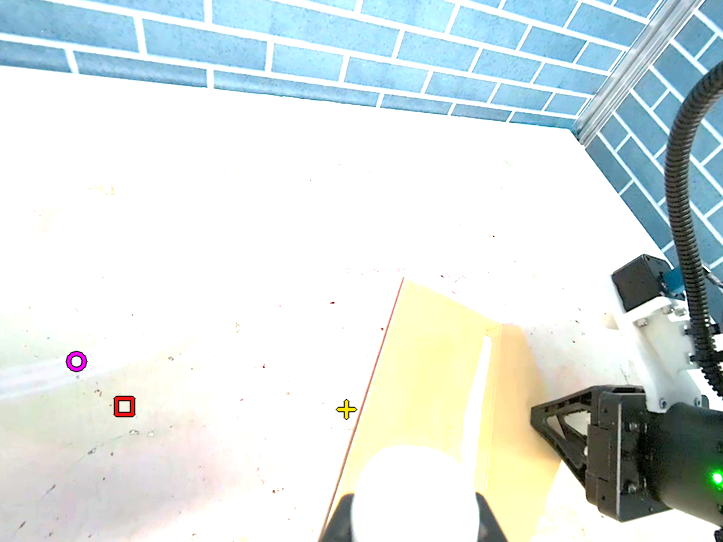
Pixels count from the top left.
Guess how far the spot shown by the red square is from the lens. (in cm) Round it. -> roughly 27 cm
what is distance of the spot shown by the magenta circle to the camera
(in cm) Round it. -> roughly 28 cm
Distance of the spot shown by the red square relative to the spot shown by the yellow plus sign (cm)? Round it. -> roughly 14 cm
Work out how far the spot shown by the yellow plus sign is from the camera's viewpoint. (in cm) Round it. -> roughly 30 cm
